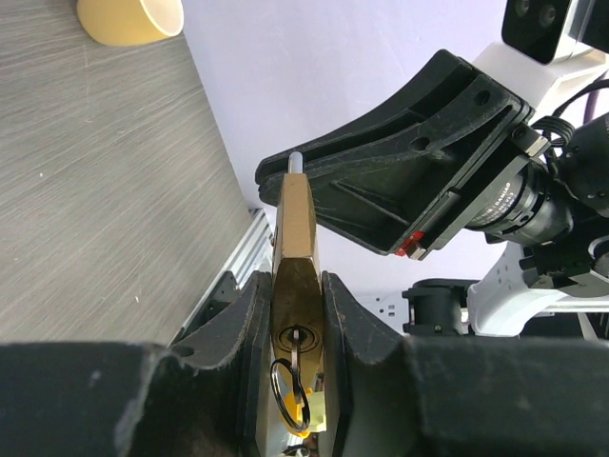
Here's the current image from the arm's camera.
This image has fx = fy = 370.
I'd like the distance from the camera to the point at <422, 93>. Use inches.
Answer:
7.1 inches or so.
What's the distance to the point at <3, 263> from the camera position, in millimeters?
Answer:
349 millimeters.
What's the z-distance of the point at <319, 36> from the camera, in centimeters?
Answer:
64.3 centimeters or so.
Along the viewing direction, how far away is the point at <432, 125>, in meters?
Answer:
That's 0.170 meters.
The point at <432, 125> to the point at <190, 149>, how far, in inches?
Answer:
About 21.3 inches.
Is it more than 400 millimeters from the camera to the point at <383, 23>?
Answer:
Yes
